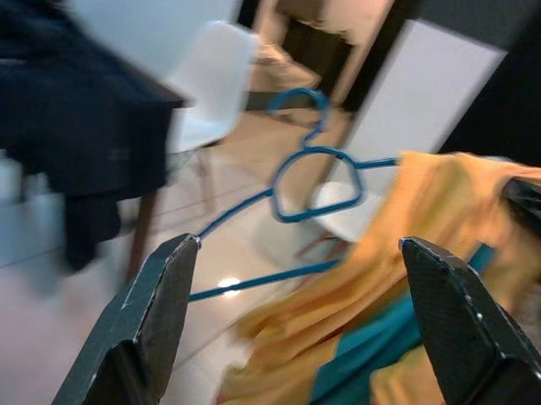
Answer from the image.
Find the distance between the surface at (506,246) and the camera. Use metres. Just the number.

0.226

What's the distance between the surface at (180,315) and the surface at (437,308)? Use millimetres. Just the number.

67

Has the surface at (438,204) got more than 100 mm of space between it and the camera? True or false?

true

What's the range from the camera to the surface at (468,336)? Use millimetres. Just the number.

74

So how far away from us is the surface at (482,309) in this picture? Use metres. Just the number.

0.075

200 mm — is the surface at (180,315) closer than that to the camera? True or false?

true

